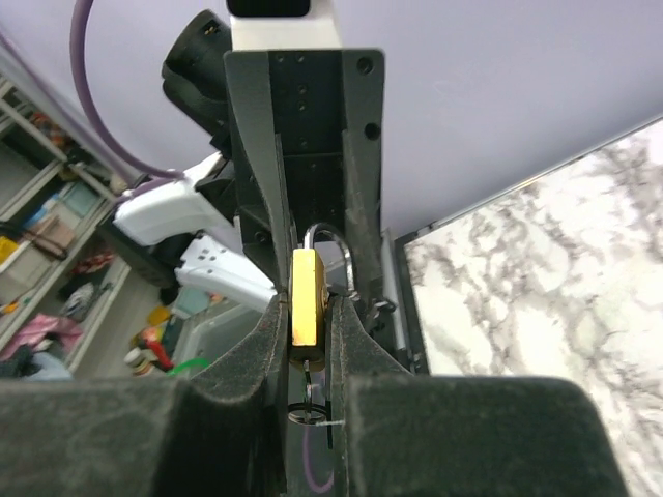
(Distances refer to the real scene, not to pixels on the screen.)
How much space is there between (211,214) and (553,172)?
54.5cm

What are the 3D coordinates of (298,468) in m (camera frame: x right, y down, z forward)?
(-0.048, 0.294, 0.546)

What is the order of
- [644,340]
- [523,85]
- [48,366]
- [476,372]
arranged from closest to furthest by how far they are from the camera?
[644,340] → [476,372] → [523,85] → [48,366]

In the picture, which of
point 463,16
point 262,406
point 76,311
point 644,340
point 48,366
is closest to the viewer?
point 262,406

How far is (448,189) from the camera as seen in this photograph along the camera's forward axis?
29.12 inches

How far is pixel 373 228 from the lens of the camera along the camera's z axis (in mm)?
168

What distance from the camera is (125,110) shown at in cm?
64.6

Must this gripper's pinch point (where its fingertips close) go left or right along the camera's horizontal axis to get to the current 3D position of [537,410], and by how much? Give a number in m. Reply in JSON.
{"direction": "right", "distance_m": 0.021}

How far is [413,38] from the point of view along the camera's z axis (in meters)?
0.578

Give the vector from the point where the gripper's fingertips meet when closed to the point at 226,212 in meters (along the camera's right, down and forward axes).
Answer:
(-0.091, -0.054, 0.215)

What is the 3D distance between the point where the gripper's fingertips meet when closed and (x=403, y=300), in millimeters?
527

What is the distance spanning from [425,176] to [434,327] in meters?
0.280

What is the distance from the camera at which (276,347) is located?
93 mm

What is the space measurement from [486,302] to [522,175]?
0.934ft

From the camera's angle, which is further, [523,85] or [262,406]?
[523,85]

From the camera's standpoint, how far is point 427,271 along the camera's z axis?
2.199 feet

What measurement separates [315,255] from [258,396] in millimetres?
69

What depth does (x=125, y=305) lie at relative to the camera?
8.617 feet

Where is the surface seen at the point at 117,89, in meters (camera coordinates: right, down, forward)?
(-0.337, -0.251, 0.624)

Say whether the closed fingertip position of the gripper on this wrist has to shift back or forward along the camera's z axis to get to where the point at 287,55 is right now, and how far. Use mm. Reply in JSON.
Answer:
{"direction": "forward", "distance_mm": 43}

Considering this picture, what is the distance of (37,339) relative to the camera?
69.07 inches

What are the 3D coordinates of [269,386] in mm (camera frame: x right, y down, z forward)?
(-11, 23, 69)

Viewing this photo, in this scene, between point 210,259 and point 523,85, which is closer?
point 210,259

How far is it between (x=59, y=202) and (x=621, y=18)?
2.586m

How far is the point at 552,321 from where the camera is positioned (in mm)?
490

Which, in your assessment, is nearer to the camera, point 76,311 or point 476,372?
point 476,372

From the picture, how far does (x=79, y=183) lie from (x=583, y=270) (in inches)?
105.55
